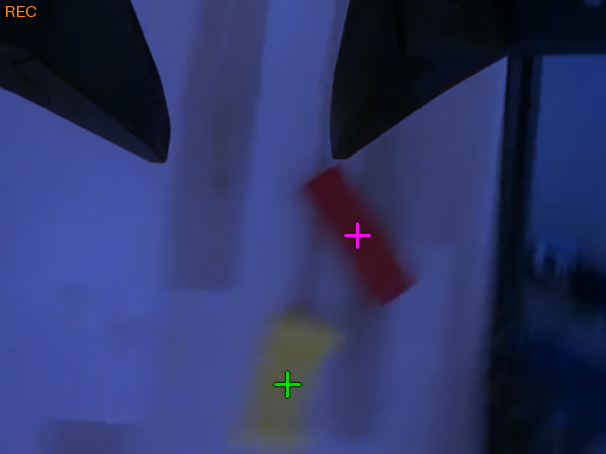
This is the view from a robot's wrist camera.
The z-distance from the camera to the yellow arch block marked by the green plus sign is 9.0 inches.
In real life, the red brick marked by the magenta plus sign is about 3.2 inches long.
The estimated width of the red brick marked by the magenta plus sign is 1.1 inches.
